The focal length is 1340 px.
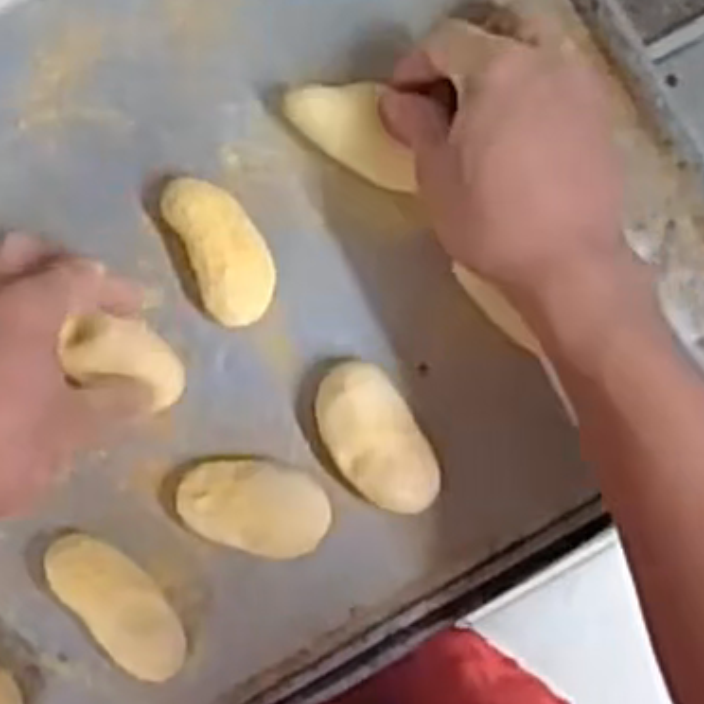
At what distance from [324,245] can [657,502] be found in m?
0.194

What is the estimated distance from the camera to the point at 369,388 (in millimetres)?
560

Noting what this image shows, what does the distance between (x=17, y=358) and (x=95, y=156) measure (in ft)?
0.435

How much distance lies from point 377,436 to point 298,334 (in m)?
0.061

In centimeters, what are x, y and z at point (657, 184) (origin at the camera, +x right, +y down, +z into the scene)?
(12.9, -7.0, 58.3)

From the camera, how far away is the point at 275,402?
22.95 inches

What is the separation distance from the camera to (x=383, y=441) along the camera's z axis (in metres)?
0.561

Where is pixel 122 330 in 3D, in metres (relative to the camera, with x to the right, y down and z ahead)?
(-0.096, -0.009, 0.552)

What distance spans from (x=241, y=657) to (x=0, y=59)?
0.281m

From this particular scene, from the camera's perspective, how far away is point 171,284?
0.586m

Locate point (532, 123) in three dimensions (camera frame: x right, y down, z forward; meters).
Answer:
(0.066, -0.083, 0.504)

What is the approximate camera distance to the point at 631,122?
58.1 cm

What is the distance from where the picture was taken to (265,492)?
1.849 feet

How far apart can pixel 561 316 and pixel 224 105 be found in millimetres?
194

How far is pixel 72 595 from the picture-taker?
0.562 meters

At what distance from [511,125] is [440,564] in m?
0.190

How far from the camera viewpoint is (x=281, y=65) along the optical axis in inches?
23.13

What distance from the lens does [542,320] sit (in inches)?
19.04
